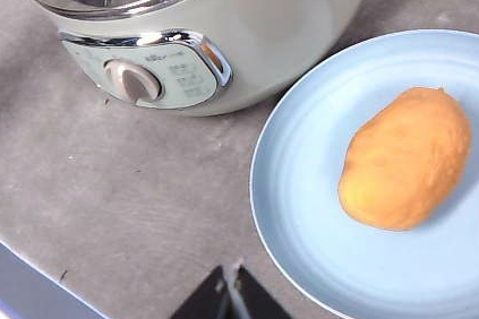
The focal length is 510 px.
Spin the picture half a turn in its own plane. Which side of the steamer is the golden-brown potato on then, left or right?
Left
Which word wrongly describes where the steamer is relative to the golden-brown potato, left or right?
Right
